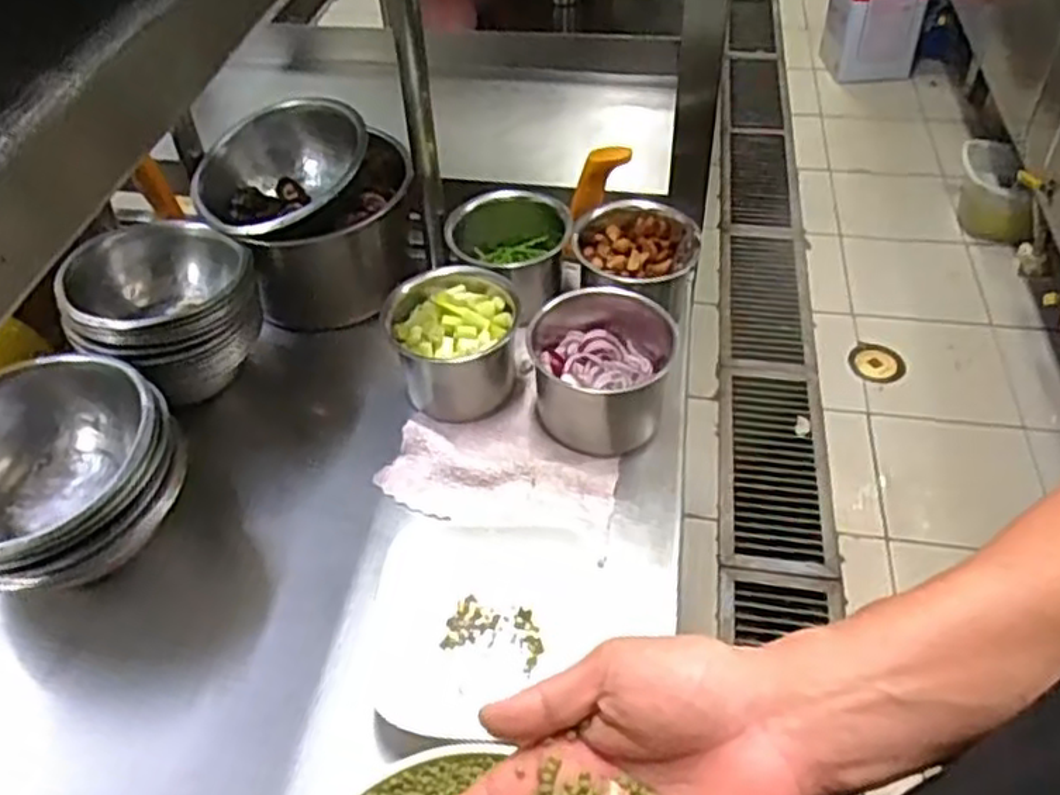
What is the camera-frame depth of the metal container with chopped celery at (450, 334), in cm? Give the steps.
Edges: (453, 265), (453, 423)
Physical size across the view ≈ 13.9 cm
Size in pixels = 423 − 265 = 158 px
Focal length ≈ 880 px
Distance from the camera = focal length × physical size / size in pixels = 880 × 13.9 / 158 = 77.4 cm
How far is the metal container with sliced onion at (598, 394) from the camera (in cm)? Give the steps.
Edges: (601, 287), (601, 457)
Physical size across the view ≈ 14.5 cm
Size in pixels = 457 − 287 = 170 px
Distance from the camera = focal length × physical size / size in pixels = 880 × 14.5 / 170 = 75.1 cm
